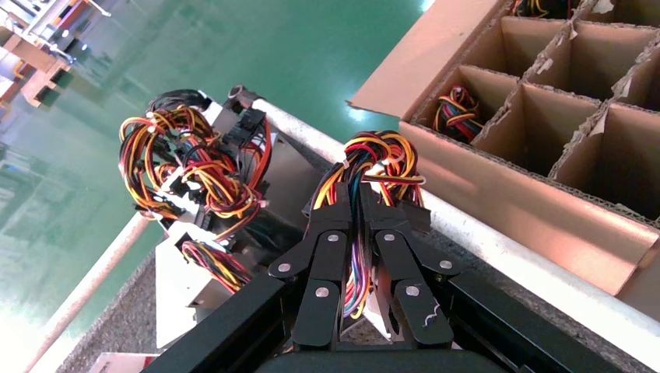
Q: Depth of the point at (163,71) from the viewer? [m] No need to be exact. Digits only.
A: 3.15
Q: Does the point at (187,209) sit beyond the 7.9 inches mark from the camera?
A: Yes
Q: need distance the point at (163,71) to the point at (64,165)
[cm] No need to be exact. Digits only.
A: 130
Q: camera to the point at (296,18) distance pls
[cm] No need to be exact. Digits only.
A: 242
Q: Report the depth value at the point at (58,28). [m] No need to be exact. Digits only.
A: 4.44
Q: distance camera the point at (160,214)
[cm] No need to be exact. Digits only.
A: 37
